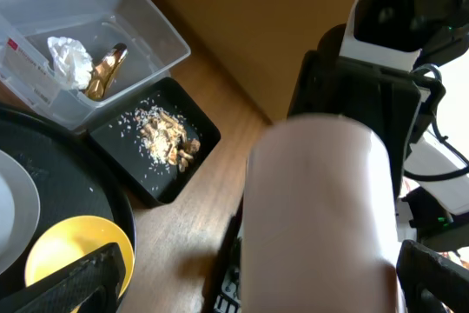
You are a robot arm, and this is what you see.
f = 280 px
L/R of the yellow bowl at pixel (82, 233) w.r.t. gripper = left
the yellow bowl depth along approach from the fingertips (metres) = 0.226
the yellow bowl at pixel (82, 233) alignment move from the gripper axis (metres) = left: 0.244 and down: 0.189
